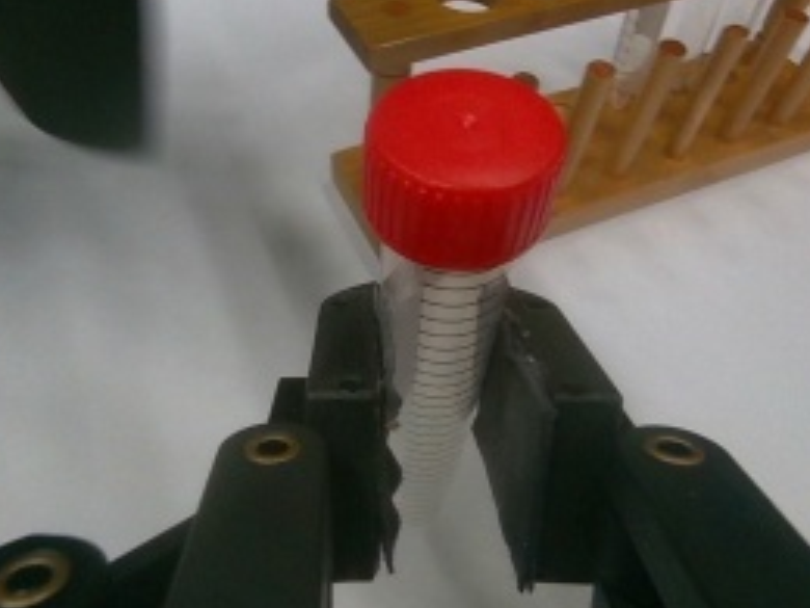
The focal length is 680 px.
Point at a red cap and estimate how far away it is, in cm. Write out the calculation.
Pixel: (465, 129)
Edge pixels: (434, 267), (482, 73)
Size in the image = √((482 − 434)² + (267 − 73)²) = 200 px
Real size ≈ 1.9 cm
Distance from the camera = focal length × real size ÷ size in the image = 680 × 1.9 ÷ 200 = 6.5 cm
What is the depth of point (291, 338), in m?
0.247
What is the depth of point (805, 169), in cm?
30.9
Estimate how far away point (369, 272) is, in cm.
26.7
